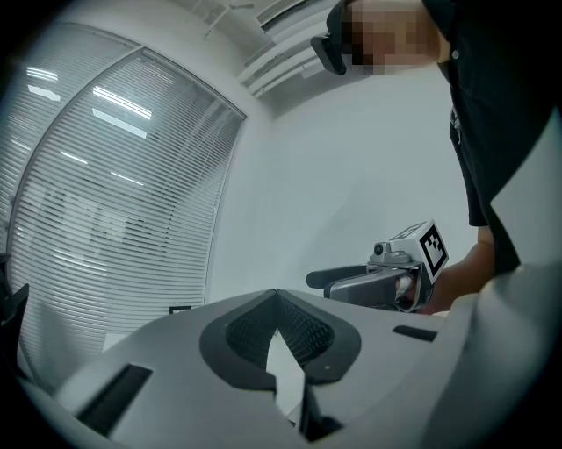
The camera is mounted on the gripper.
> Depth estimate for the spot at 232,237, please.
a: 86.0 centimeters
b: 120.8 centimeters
a
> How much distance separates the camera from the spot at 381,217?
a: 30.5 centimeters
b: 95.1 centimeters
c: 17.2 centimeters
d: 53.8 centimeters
d
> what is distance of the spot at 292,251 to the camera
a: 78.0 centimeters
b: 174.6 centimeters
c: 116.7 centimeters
a
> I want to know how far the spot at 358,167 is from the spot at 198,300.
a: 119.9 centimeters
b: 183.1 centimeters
a
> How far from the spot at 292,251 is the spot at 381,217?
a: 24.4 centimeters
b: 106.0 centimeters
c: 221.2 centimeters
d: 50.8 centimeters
d
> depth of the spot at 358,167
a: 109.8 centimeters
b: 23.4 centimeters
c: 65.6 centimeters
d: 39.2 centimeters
c
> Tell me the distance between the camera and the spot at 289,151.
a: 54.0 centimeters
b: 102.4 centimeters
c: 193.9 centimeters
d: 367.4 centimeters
b
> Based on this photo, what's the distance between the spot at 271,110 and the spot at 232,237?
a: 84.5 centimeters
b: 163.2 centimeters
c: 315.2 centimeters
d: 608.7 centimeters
b
